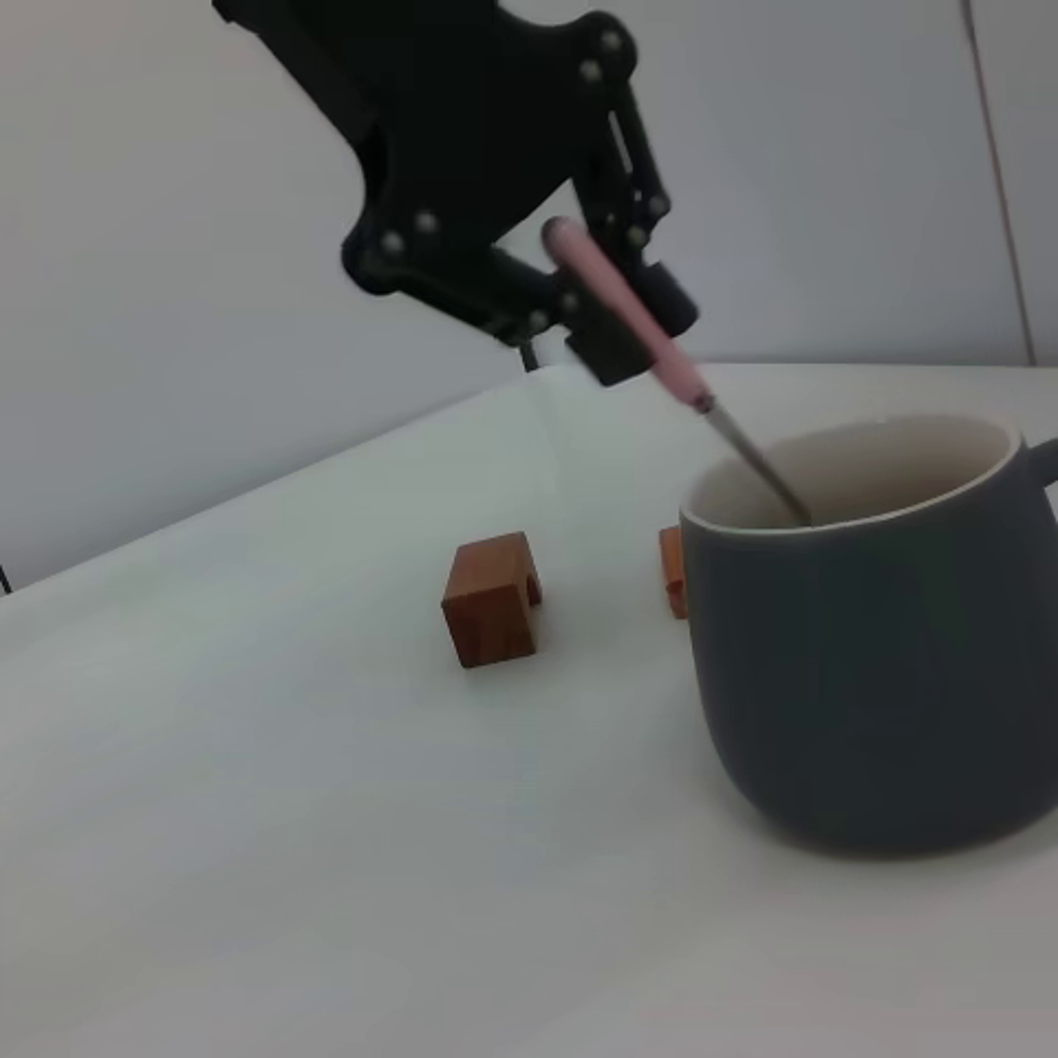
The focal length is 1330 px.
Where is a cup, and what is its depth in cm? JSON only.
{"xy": [873, 644], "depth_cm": 30.1}
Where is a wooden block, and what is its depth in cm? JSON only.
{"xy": [492, 589], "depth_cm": 48.9}
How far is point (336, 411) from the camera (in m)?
0.93
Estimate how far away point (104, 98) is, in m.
0.84
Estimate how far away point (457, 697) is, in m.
0.48
